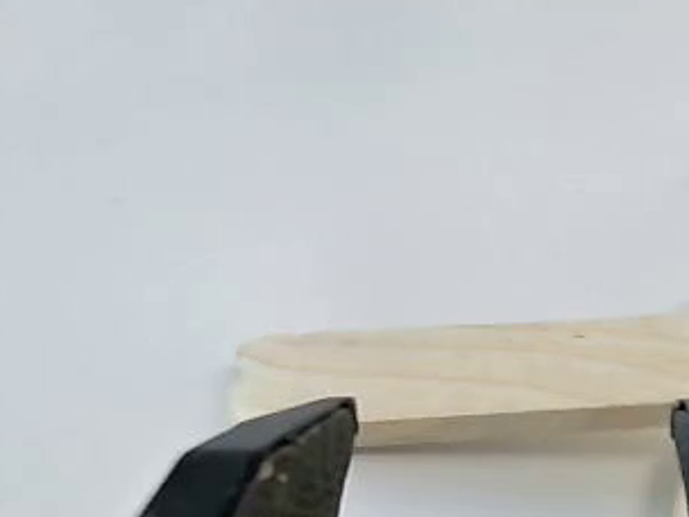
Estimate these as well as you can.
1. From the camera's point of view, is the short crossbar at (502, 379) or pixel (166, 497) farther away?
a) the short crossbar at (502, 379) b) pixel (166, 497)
a
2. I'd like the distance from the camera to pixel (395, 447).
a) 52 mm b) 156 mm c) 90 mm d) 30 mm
b
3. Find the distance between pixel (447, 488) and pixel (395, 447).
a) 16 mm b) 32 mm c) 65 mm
a
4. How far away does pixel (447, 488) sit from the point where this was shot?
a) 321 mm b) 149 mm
b
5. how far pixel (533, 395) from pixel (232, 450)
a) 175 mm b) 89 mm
b
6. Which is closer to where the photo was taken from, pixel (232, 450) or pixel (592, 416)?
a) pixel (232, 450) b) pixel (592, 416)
a
